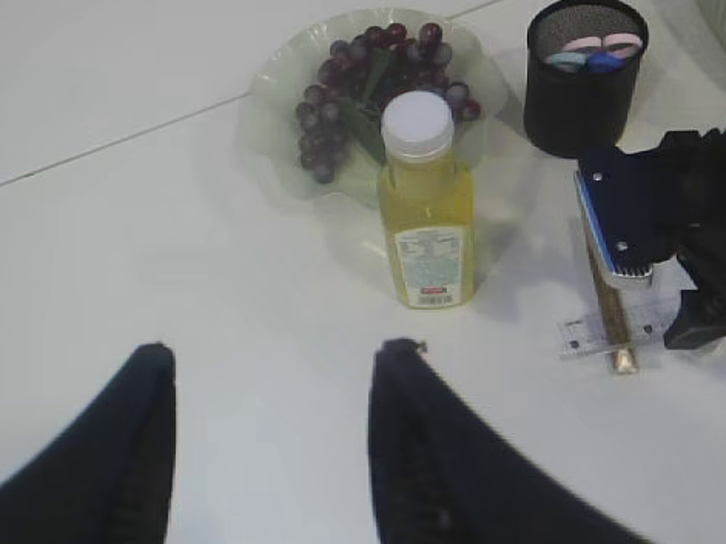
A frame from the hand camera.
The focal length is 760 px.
Operator: What is the projected distance from the fingertips to the bottle along the approach direction?
Robot: about 32.9 centimetres
Operator: Is the bottle rightward of where the gripper currently is? True or false?
Robot: true
